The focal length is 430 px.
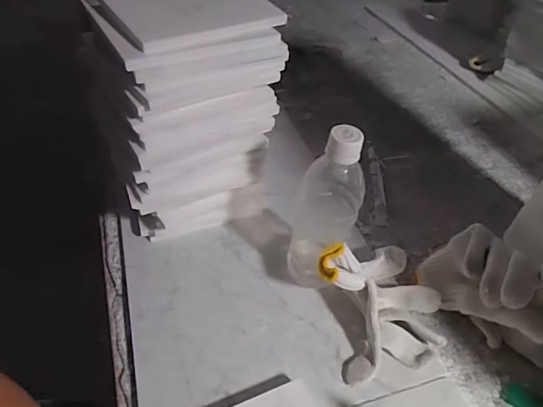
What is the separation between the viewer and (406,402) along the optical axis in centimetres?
42.4

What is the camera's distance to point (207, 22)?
387 millimetres

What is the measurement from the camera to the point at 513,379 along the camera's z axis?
46.0cm

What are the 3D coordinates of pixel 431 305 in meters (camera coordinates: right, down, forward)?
(0.184, 0.117, 0.489)

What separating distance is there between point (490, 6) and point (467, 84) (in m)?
0.361

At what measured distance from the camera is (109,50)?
1.308 ft

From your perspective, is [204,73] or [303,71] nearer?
[204,73]

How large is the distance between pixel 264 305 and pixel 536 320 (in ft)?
0.954

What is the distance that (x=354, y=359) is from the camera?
440 mm

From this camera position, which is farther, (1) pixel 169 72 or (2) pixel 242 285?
(2) pixel 242 285

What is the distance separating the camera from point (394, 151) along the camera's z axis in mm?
743

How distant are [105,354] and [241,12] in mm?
1240

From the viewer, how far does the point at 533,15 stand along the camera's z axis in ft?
2.587

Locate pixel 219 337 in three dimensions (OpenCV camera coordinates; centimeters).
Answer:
(-5.5, 14.2, 45.4)

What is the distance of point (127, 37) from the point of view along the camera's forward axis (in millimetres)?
373

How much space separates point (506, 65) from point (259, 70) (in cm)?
69.4

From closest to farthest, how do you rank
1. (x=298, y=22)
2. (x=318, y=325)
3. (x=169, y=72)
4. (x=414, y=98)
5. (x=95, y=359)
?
1. (x=169, y=72)
2. (x=318, y=325)
3. (x=414, y=98)
4. (x=298, y=22)
5. (x=95, y=359)

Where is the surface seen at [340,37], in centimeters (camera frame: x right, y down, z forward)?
(18.6, -44.8, 114.1)

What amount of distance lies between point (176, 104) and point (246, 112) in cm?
8.3

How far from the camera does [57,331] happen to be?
1344 mm

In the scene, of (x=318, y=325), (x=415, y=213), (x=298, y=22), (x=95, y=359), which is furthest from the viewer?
(x=95, y=359)

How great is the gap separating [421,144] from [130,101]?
549mm

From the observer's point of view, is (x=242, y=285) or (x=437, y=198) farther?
(x=437, y=198)
